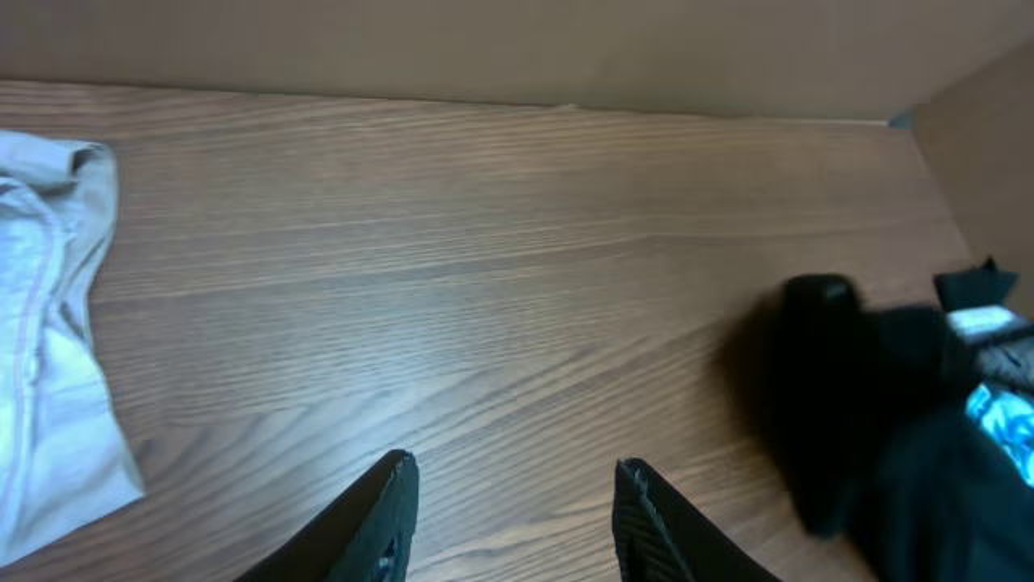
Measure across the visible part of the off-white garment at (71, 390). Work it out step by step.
Actual size ≈ 21.8 cm
Opposite edges: (71, 141), (71, 531)
Size in the image = 531 - 141 = 390 px
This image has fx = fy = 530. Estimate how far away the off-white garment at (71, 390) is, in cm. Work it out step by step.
Distance from the camera = focal length * actual size / size in the image = 530 * 21.8 / 390 = 29.6 cm
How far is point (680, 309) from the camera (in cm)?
53.7
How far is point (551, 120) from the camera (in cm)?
54.8
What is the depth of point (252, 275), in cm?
37.5
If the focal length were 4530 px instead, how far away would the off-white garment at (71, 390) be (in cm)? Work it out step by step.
Distance from the camera = focal length * actual size / size in the image = 4530 * 21.8 / 390 = 253.2 cm
